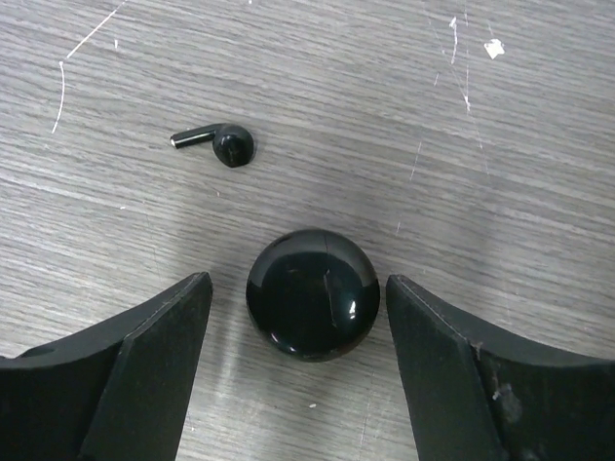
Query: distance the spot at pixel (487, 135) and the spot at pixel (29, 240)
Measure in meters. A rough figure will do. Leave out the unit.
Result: 0.19
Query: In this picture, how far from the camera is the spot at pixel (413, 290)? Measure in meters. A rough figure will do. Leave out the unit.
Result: 0.12
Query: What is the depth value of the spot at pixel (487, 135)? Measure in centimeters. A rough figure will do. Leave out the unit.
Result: 15
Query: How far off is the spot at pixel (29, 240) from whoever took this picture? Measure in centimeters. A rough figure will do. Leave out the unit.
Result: 15
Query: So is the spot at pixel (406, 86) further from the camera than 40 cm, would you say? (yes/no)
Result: no
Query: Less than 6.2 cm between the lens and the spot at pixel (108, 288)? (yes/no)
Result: no
